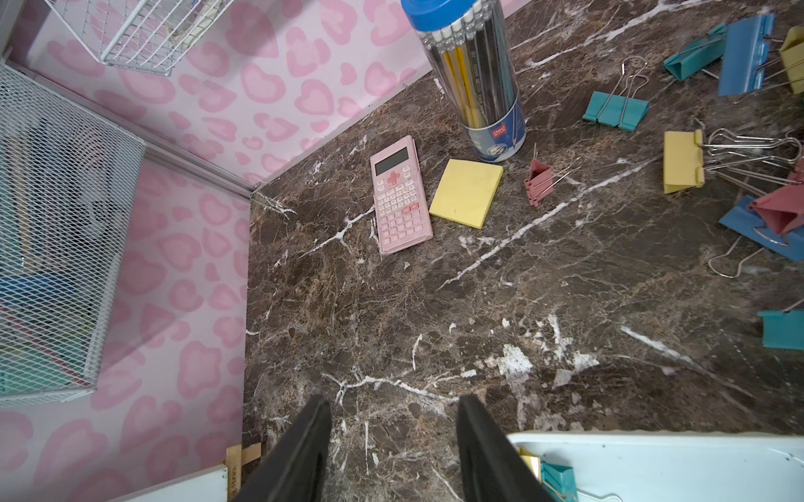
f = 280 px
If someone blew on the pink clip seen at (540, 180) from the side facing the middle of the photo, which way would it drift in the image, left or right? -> Right
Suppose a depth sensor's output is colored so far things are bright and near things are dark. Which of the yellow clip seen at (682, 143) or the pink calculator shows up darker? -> The yellow clip
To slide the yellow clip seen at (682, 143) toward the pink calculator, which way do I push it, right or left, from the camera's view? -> Left
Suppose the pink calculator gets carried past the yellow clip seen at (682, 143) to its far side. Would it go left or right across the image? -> Right
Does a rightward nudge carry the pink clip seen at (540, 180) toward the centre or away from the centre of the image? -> Away from the centre
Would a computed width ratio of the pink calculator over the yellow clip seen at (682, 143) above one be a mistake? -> No
